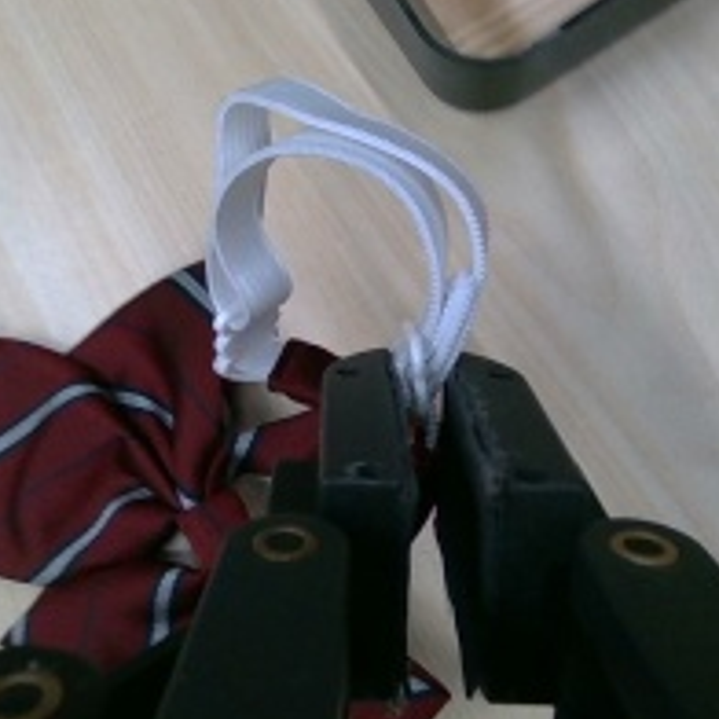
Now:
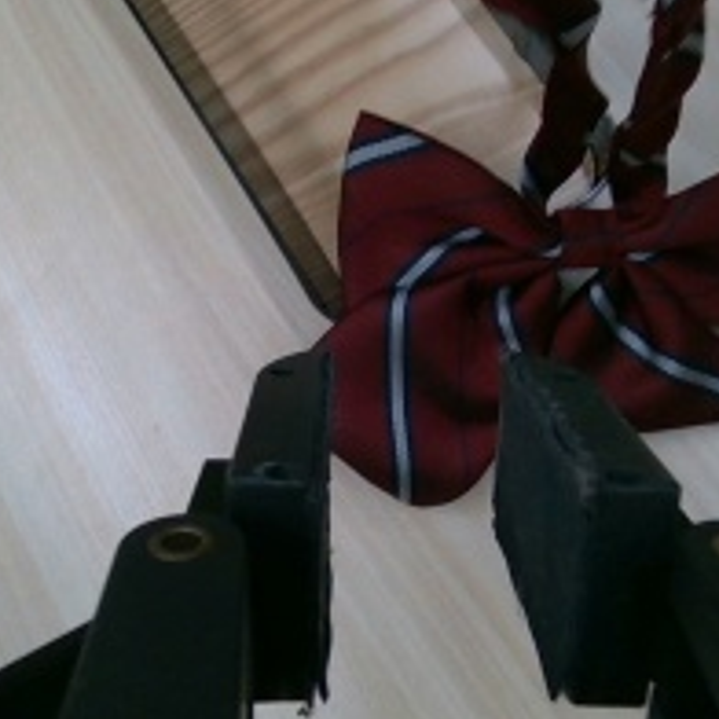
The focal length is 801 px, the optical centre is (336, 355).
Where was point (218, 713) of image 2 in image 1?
on the gripper
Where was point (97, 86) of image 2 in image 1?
out of view
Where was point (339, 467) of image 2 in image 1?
hidden
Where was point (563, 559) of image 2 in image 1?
on the gripper
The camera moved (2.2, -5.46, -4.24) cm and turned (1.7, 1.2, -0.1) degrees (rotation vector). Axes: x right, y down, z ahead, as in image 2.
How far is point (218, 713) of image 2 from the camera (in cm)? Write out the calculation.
Same point in image 1: it moves with the camera, so can't triangulate
Depth ≈ 5.2 cm
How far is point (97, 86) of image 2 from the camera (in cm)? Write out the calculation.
Same point in image 1: out of view, so can't triangulate
Depth ≈ 27.8 cm
